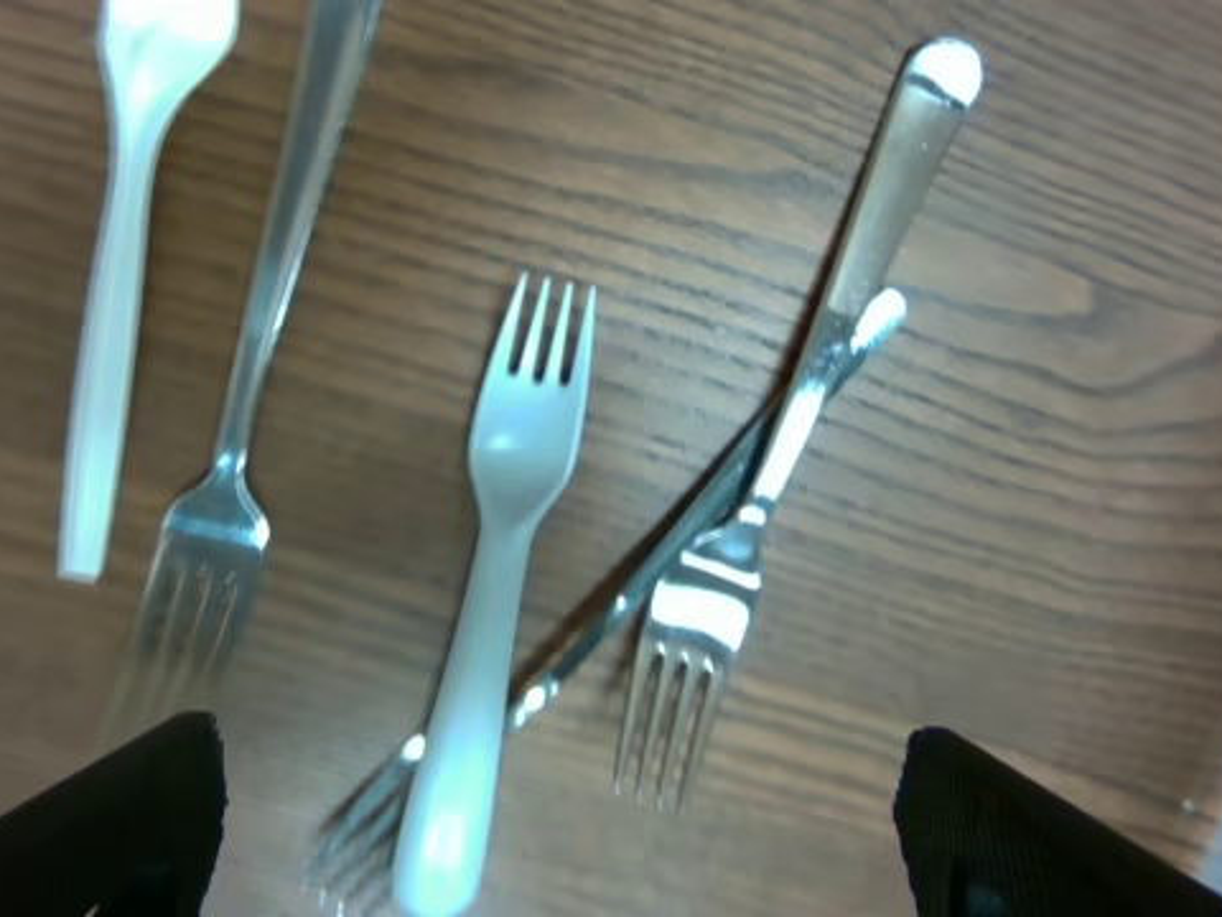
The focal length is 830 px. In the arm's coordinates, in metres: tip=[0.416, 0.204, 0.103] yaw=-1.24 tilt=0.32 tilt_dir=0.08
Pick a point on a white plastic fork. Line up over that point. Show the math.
White plastic fork: at (530, 398)
Going straight down, the gripper lands at: (527, 537)
Offset right in the image ≈ 0.001 m
Offset up in the image ≈ 0.034 m
Image right, in the arm's axes = (cos(yaw), sin(yaw)) = (cos(-1.24), sin(-1.24)) = (0.325, -0.946)
Image up, in the arm's axes = (-sin(yaw), cos(yaw)) = (0.946, 0.325)
Move = offset right · image right + offset up · image up = 0.001 · (0.325, -0.946) + 0.034 · (0.946, 0.325) = (0.032, 0.010) m
New position = tip + move = (0.416, 0.204) + (0.032, 0.010) = (0.448, 0.214) m
Length of the move = √(0.032² + 0.010²) = 0.034 m
Lined up before the move (within 0.02 m)? 0.034 ≥ 0.02, so no
